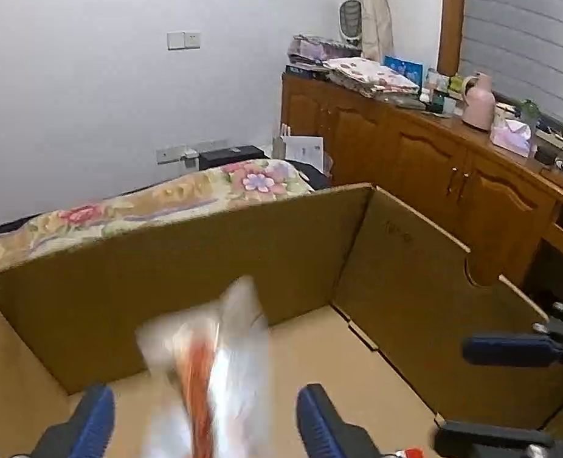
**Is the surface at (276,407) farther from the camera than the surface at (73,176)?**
No

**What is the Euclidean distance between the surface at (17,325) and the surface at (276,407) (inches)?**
Around 7.7 inches

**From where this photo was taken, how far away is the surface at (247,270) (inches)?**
Around 11.0 inches

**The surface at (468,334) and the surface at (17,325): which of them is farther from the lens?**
The surface at (468,334)

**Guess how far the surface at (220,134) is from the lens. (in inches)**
Around 80.8 inches

